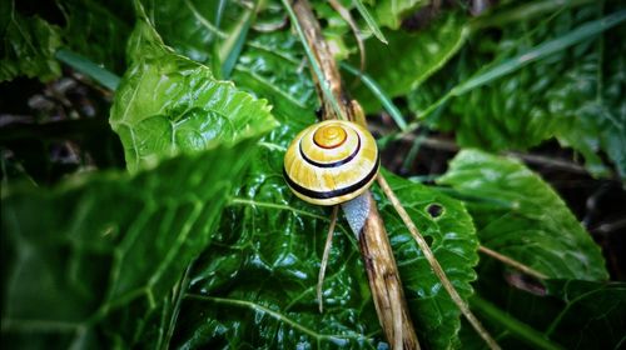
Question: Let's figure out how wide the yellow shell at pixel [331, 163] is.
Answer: ~2 centimeters

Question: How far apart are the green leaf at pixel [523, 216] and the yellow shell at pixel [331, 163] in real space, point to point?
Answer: ~6 centimeters

